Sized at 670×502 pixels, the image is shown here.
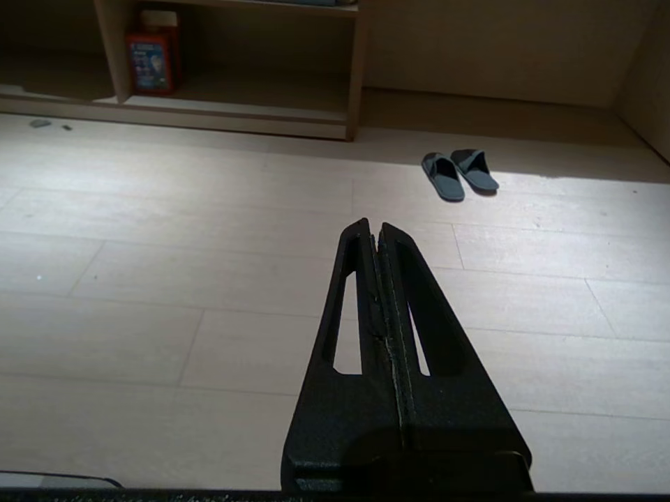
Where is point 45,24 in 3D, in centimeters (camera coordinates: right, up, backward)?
(-119.9, 93.6, -186.2)

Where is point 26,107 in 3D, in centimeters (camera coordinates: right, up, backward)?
(-107.7, 50.4, -157.6)

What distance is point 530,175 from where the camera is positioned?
1527mm

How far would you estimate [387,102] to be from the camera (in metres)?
1.918

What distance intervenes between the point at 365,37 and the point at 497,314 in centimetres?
93.4

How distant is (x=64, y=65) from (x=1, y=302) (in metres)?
1.240

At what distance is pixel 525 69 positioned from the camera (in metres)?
1.952

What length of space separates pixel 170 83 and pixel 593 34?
1712 mm

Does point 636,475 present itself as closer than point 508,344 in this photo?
Yes

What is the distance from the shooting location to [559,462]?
0.766 m

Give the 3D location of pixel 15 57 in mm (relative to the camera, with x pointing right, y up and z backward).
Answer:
(-1282, 776, -1806)

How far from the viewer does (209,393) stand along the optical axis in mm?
824

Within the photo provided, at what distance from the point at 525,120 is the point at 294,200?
1143 millimetres

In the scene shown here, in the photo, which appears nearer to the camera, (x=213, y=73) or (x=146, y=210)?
(x=146, y=210)

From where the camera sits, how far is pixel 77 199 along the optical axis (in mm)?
1249

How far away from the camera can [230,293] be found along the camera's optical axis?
102.0cm

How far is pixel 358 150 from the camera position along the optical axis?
62.42 inches

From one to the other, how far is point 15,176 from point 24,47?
946 millimetres

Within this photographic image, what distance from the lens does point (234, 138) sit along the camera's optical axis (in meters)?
1.584

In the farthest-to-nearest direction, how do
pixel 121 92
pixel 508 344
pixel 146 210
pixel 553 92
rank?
1. pixel 553 92
2. pixel 121 92
3. pixel 146 210
4. pixel 508 344

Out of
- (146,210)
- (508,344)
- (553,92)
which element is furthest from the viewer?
(553,92)

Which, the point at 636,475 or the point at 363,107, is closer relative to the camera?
the point at 636,475

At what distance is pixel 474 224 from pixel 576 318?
0.382m
